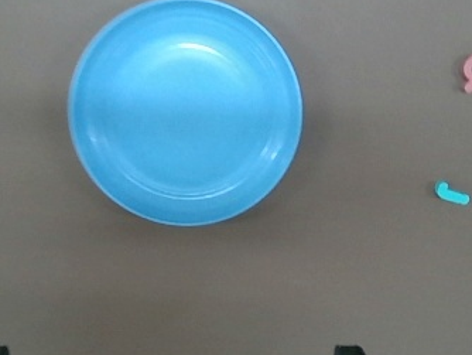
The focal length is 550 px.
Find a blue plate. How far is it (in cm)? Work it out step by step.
Position in the image: (185, 109)
Edge pixels: (103, 29), (267, 193)
Apparent size = √((267 − 103)² + (193 − 29)²) = 232 px
True size ≈ 19.7 cm
Depth = focal length × true size ÷ apparent size = 550 × 19.7 ÷ 232 = 46.7 cm
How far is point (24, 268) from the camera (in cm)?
52.2
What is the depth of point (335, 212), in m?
0.51
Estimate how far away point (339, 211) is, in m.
0.51
